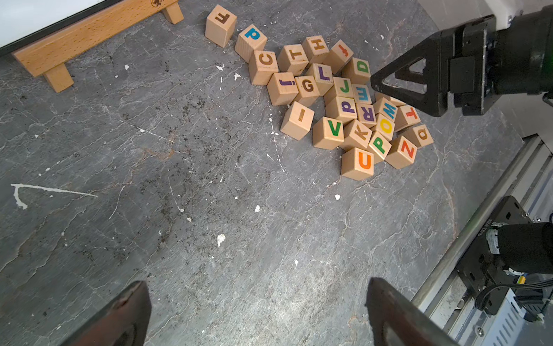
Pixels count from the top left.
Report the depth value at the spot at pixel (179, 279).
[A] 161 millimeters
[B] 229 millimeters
B
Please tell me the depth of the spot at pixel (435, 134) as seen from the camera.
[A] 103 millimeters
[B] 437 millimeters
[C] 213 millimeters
B
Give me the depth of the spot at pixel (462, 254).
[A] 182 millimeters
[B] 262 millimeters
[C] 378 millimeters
C
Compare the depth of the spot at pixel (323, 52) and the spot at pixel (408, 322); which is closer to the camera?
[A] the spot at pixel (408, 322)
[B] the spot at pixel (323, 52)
A
